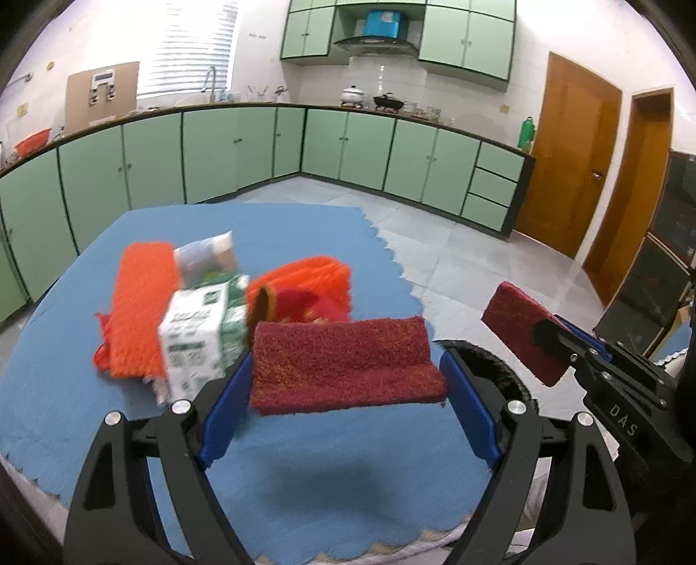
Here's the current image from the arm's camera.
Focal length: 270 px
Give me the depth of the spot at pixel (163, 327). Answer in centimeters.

16.4cm

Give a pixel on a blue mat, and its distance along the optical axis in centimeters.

(304, 486), 14.4cm

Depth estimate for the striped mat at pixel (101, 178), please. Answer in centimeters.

There isn't a striped mat in this view.

